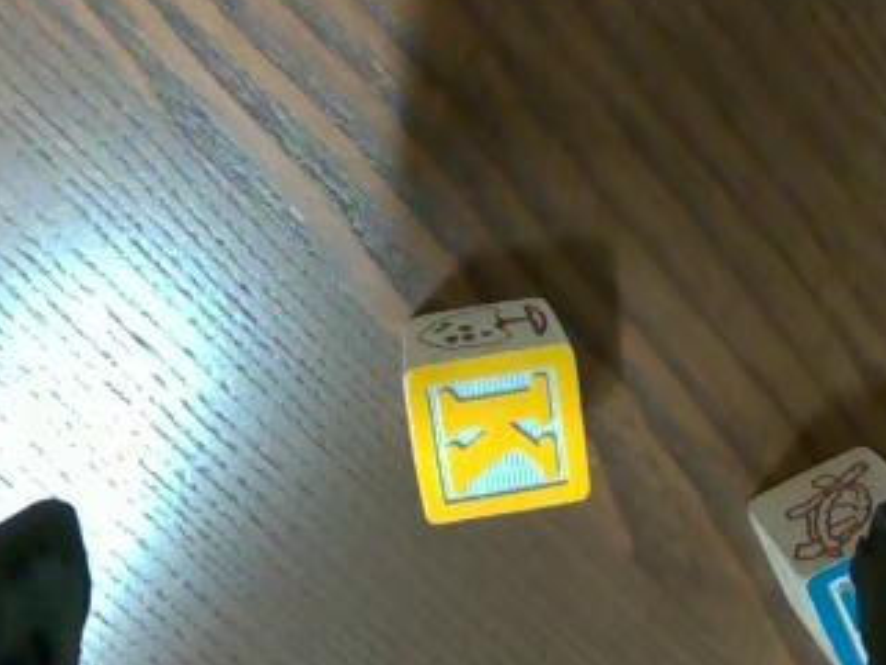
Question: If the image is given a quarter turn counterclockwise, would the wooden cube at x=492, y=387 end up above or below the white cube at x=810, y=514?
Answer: Below

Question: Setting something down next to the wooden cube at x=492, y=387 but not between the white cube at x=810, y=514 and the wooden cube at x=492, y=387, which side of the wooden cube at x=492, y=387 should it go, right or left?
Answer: Left

